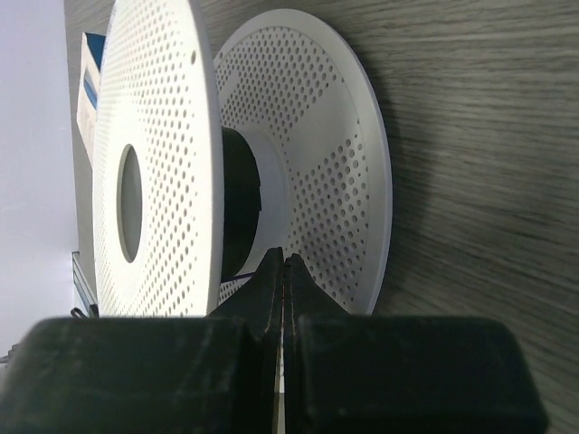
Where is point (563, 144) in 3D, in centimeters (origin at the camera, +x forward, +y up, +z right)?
(9.6, 2.0, 7.5)

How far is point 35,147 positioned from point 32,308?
0.359 meters

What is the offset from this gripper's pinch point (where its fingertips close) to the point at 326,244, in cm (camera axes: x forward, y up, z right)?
(0.7, 0.6, 1.8)

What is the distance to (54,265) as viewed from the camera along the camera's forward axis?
78.1 centimetres

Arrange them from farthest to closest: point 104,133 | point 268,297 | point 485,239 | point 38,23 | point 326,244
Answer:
1. point 38,23
2. point 104,133
3. point 326,244
4. point 485,239
5. point 268,297

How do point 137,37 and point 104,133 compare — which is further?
point 104,133

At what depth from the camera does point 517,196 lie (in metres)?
0.106

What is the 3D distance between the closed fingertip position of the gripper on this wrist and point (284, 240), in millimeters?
32

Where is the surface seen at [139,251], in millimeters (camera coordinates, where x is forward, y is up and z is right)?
(160, -16, -69)

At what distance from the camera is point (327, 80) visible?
0.148m

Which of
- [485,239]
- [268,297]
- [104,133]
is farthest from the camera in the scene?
[104,133]

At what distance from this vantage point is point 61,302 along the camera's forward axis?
0.815 meters

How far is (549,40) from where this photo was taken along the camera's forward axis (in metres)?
0.096

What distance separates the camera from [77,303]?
814mm

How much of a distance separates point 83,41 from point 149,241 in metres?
0.341

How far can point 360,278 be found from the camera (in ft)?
0.462

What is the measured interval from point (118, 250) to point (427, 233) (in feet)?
0.519

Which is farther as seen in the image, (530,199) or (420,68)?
(420,68)

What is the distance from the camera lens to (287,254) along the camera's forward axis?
18.0 cm

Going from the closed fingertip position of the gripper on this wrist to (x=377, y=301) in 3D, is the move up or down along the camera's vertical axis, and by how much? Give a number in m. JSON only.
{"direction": "down", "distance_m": 0.018}

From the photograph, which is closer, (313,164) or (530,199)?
(530,199)

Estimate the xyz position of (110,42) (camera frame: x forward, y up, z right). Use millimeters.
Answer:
(198, 98, -102)

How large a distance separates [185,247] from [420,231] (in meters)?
0.084

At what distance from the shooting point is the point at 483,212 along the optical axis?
4.49 inches

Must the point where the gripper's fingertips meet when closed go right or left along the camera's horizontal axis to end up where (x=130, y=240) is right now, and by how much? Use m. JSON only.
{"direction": "left", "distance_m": 0.079}

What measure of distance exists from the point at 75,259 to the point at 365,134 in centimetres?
83.9

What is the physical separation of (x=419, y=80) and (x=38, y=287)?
0.910m
